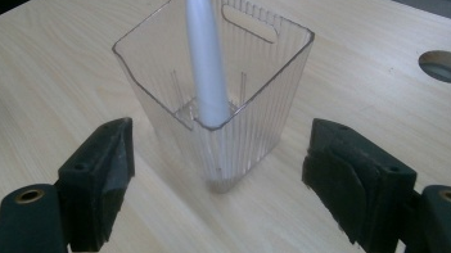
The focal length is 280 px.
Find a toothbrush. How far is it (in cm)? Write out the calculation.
Location: (203, 53)
Edges: (191, 47), (219, 42)
Size in the image = sqrt((219 - 191)**2 + (47 - 42)**2) = 28 px
Real size ~ 2.1 cm
Distance from the camera = focal length * real size / size in the image = 280 * 2.1 / 28 = 21.0 cm
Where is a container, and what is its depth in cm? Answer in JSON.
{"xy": [262, 107], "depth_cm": 17.1}
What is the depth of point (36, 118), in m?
0.312
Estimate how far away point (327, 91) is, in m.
0.287
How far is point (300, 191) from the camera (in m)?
0.230
